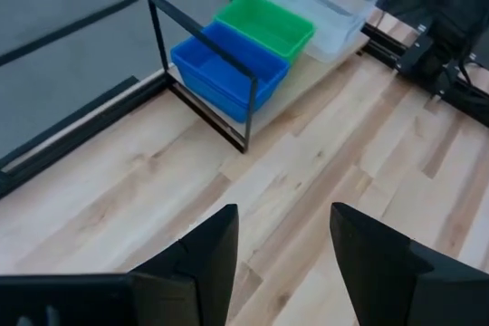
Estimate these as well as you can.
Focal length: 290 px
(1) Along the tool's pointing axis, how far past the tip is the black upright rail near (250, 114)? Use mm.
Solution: Roughly 318 millimeters
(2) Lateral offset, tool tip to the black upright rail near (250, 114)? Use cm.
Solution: Left 2.1 centimeters
